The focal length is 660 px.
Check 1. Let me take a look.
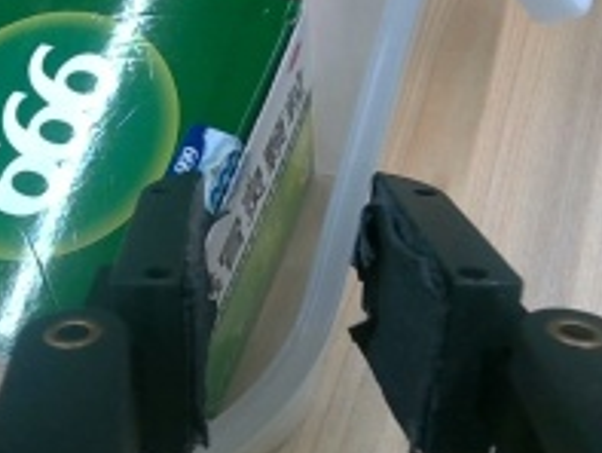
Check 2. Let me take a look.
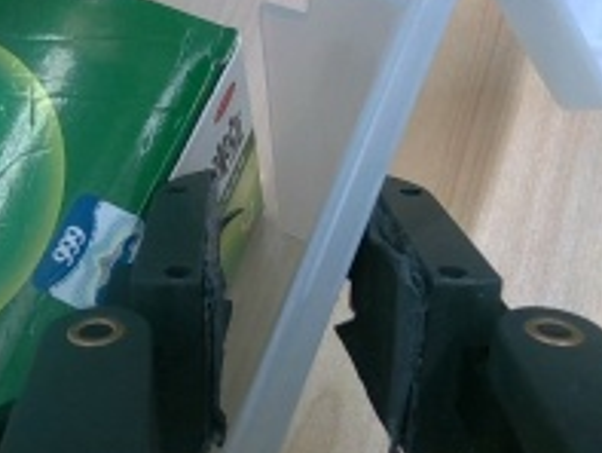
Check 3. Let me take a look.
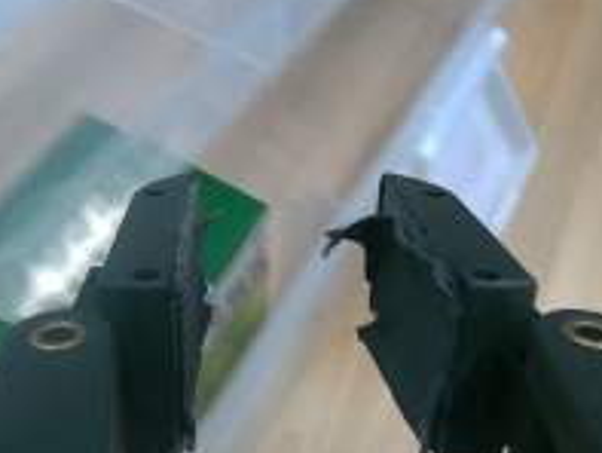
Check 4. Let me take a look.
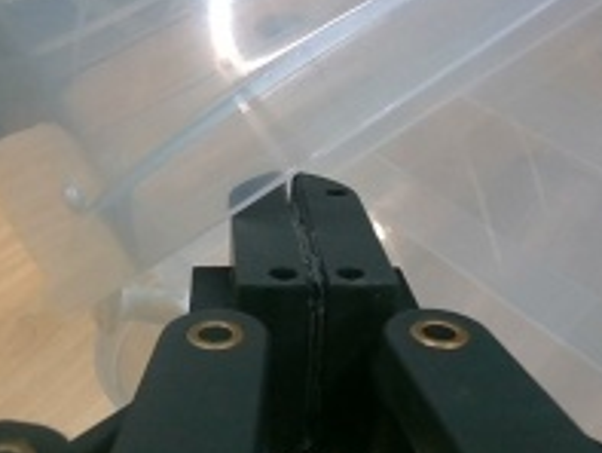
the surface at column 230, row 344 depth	7.7cm
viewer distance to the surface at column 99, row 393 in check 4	32.9cm
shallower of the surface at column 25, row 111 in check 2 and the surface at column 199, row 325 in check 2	the surface at column 199, row 325 in check 2
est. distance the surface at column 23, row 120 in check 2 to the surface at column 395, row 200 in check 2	5.6cm
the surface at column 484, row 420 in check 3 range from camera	7.9cm
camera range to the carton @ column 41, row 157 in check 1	12.0cm
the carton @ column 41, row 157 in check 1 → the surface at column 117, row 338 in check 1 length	6.2cm
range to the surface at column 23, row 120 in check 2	9.5cm
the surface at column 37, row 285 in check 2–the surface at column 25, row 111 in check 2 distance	2.7cm
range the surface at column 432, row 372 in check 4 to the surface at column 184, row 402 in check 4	2.6cm
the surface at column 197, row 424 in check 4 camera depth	6.3cm
